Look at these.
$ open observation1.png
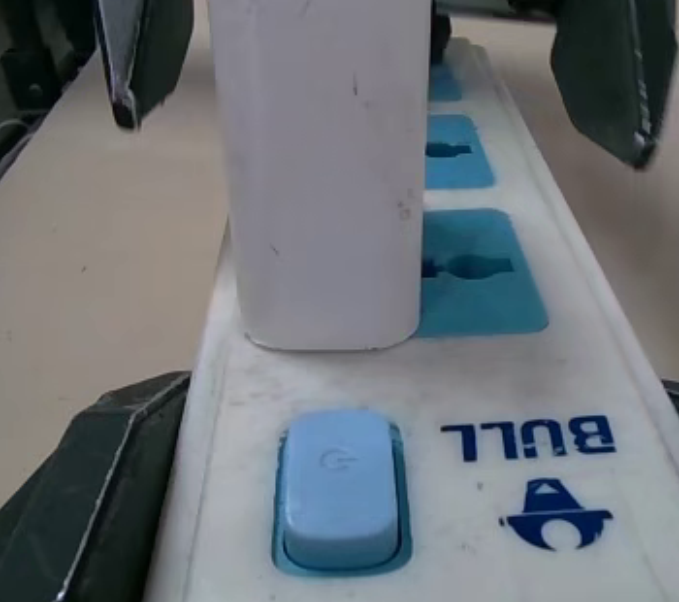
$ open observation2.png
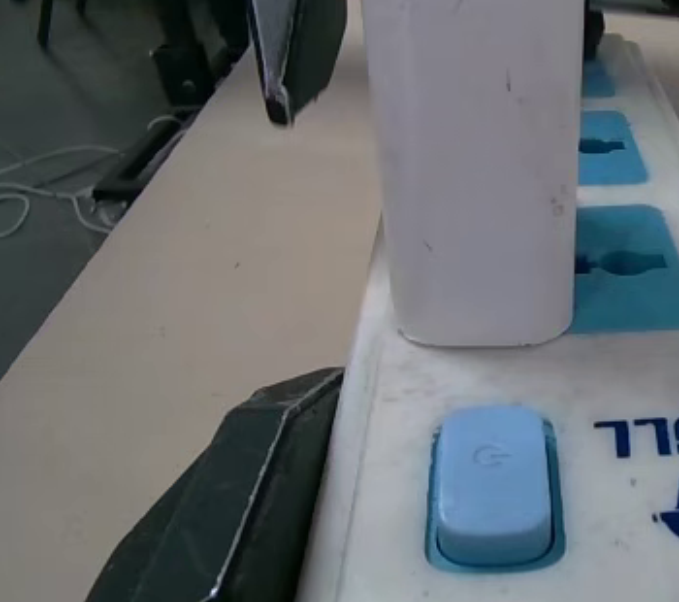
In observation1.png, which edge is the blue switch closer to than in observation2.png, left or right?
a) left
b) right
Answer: a)
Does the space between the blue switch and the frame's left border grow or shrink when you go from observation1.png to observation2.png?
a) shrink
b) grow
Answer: b)
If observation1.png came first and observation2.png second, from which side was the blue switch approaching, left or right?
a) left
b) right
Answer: a)
